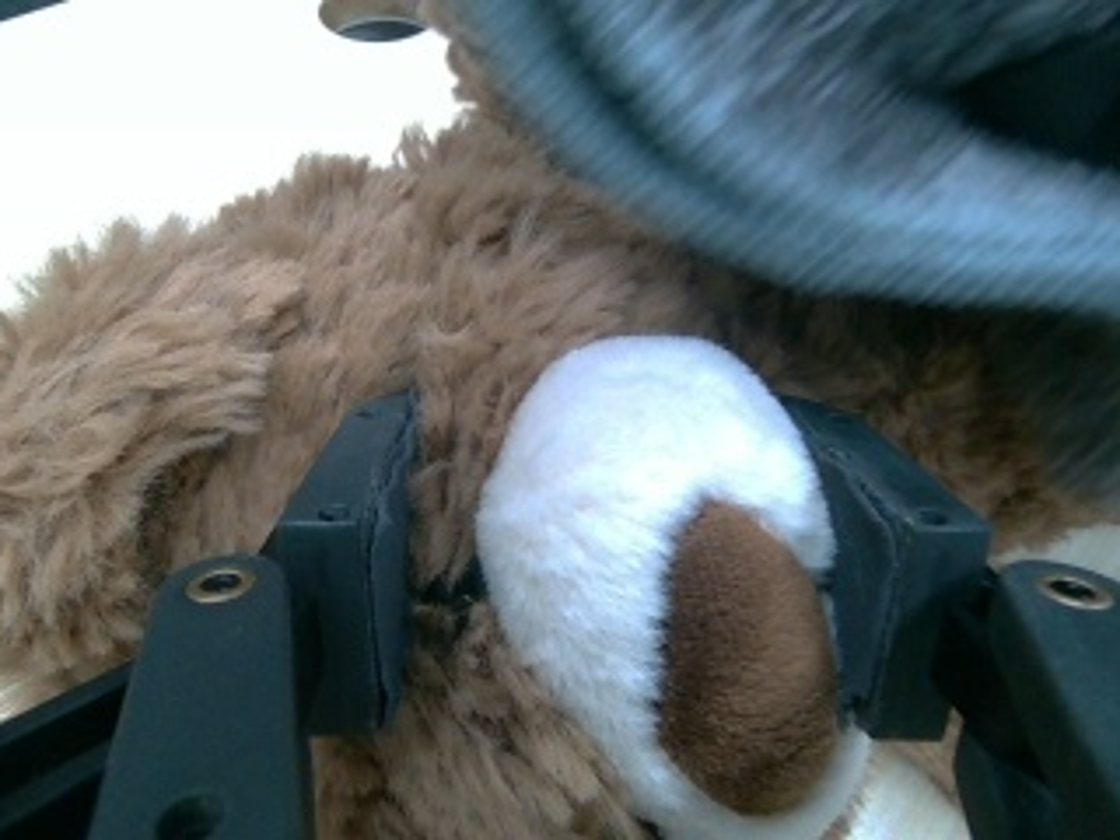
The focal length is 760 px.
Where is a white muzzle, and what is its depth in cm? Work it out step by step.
Location: (649, 509)
Edges: (501, 625), (832, 566)
Size in the image = √((832 − 501)² + (625 − 566)²) = 336 px
Real size ≈ 3.4 cm
Distance = focal length × real size ÷ size in the image = 760 × 3.4 ÷ 336 = 7.7 cm
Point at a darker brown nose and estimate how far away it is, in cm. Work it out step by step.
Location: (743, 652)
Edges: (666, 658), (831, 658)
Size in the image = 831 − 666 = 165 px
Real size ≈ 1.6 cm
Distance = focal length × real size ÷ size in the image = 760 × 1.6 ÷ 165 = 7.4 cm
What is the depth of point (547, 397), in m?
0.086
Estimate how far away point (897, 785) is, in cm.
15.4
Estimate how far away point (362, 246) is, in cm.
10.2
